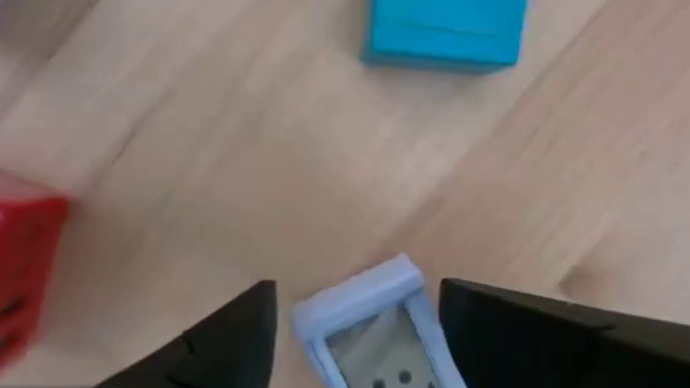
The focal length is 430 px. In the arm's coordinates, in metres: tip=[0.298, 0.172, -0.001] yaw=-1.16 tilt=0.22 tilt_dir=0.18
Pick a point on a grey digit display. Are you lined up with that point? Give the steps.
Grey digit display: pixel (384, 375)
Where the gripper would land: (364, 298)
Gap right in the picture ≈ 0.006 m
Gap up in the picture ≈ -0.021 m
Picture right, in the arm's axes = (cos(yaw), sin(yaw)) = (cos(-1.16), sin(-1.16)) = (0.399, -0.917)
Picture up, in the arm's axes = (-sin(yaw), cos(yaw)) = (0.917, 0.399)
Move = gap right * picture right + gap up * picture up = 0.006 * (0.399, -0.917) + (-0.021) * (0.917, 0.399) = (-0.017, -0.014) m
Goal = tip + move = (0.298, 0.172) + (-0.017, -0.014) = (0.281, 0.158) m
Length of the move = sqrt((-0.017)^2 + (-0.014)^2) = 0.022 m
Lined up (within 0.02 m)? 0.022 >= 0.02, so no
